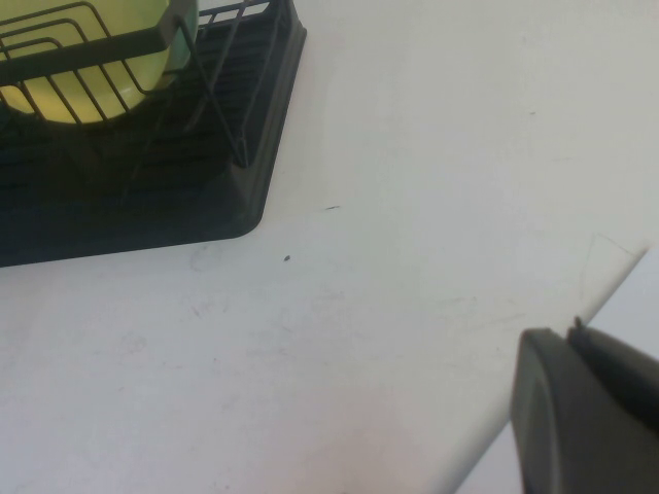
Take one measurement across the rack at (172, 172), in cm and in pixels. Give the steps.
True size ≈ 12.7 cm
Edges: (152, 27), (152, 246)
Size in the image = 246 - 27 = 219 px
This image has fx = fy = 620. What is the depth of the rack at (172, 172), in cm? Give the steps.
Depth = focal length · true size / size in the image = 620 · 12.7 / 219 = 36.0 cm
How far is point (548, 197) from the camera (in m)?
0.337
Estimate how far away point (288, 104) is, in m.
0.471
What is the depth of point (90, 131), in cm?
42.2
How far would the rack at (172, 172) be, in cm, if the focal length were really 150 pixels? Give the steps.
Depth = focal length · true size / size in the image = 150 · 12.7 / 219 = 8.7 cm
